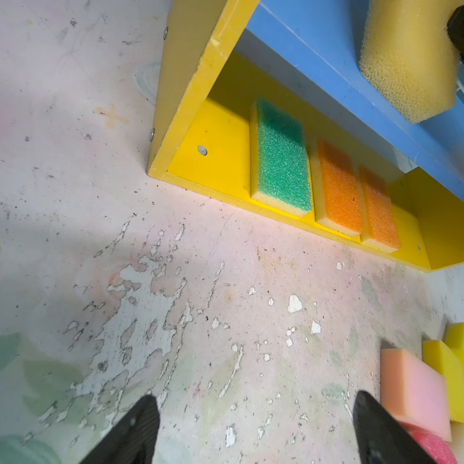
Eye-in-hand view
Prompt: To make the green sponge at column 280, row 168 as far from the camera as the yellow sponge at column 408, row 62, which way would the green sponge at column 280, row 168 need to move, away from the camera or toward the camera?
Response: toward the camera

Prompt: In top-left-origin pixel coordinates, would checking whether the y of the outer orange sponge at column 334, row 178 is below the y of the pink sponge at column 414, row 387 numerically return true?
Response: yes

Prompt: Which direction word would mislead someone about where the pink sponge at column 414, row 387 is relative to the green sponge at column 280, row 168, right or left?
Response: left

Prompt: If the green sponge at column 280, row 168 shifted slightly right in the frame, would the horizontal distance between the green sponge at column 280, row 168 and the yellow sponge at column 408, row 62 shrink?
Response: yes

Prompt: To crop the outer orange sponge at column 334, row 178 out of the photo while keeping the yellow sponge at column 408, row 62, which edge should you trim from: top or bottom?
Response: bottom

